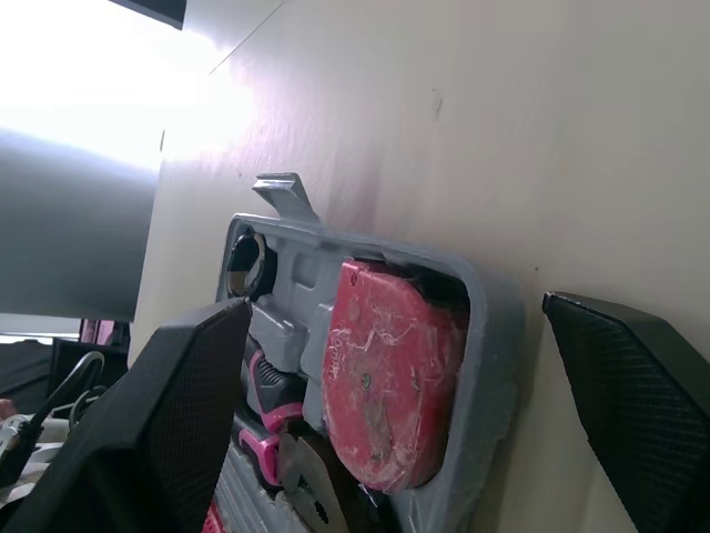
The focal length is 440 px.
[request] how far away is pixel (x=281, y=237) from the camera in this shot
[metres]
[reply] About 0.205 metres.
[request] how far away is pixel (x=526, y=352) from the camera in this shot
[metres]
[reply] About 0.107 metres.
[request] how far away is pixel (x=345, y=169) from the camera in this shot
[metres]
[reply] About 0.190 metres.
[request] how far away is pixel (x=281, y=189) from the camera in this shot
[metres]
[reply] About 0.155 metres.
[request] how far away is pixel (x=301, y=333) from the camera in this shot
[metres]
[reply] About 0.183 metres.
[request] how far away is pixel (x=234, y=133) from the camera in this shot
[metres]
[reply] About 0.356 metres.
